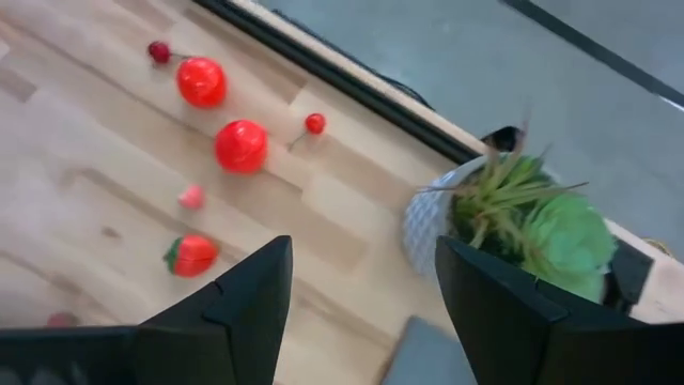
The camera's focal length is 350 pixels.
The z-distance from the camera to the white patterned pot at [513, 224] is 251 millimeters.
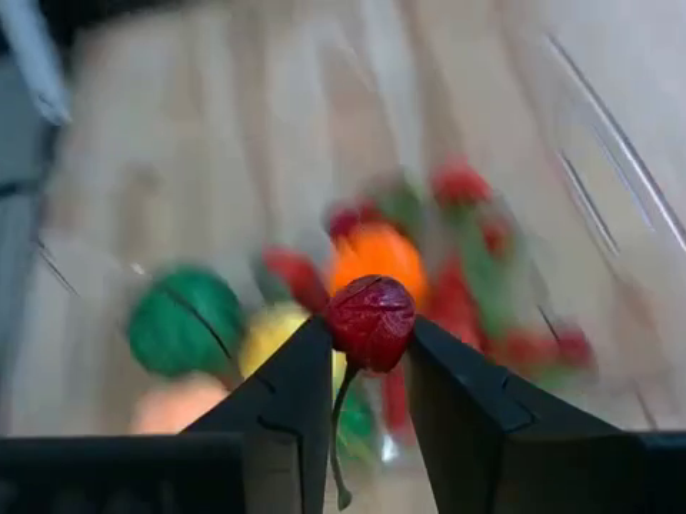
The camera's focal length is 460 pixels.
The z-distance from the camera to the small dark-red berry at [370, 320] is 98 millimeters.
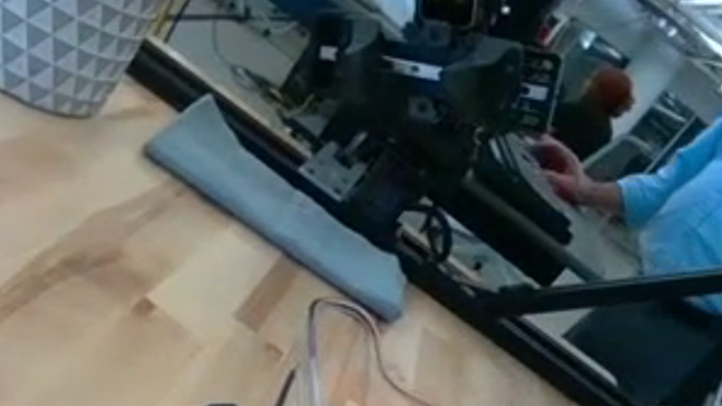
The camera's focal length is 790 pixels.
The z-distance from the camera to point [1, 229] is 332 millimeters.
